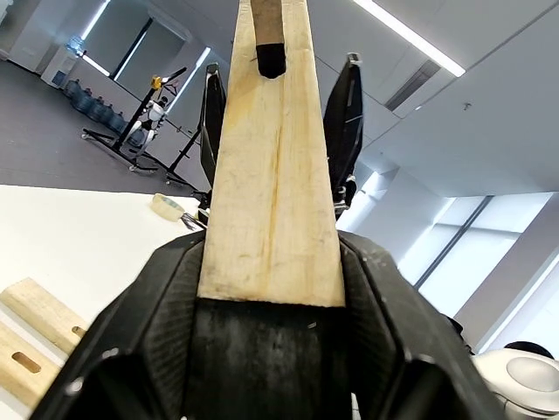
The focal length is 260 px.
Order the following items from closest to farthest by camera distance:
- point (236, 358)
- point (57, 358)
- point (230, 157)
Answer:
point (236, 358), point (230, 157), point (57, 358)

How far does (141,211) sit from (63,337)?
0.59 metres

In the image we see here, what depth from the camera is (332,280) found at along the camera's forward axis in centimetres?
7.2

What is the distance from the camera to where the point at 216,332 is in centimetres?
6.9

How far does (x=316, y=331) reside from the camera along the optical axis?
0.226ft

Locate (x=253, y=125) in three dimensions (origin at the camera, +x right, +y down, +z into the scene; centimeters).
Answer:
(-1.0, -3.7, 9.9)

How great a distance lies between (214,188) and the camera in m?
0.09

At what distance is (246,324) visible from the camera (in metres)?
0.07

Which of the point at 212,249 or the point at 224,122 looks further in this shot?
the point at 224,122

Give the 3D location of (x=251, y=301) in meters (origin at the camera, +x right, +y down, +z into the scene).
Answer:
(-0.007, 0.021, 0.071)

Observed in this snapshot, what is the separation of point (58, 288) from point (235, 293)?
0.45m

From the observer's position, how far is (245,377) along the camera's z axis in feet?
0.22

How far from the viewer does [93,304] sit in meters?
0.41

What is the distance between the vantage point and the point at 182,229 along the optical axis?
3.090ft

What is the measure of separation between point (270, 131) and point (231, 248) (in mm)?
47

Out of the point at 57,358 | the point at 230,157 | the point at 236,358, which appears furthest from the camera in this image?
the point at 57,358

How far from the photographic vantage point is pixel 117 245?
1.917 feet

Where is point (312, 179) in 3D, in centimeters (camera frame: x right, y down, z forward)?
(1.1, -1.5, 8.8)

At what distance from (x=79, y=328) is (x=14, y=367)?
0.09 metres

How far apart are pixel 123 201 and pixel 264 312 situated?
88.2 cm

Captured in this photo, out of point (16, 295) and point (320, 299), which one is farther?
point (16, 295)

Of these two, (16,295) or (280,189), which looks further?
(16,295)
